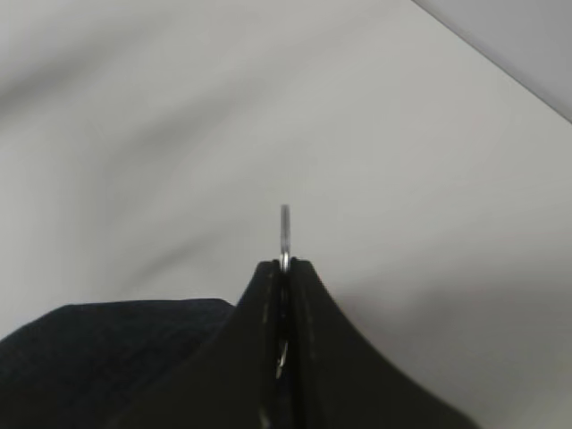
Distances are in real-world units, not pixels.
1. Say how far the point at (38,40) is from the point at (407,210).
Roughly 16.9 in
2. Is it the point at (30,177) or the point at (252,341) that's farther from the camera?
The point at (30,177)
3. For this image, determine the depth of the point at (38,40).
Roughly 18.6 in
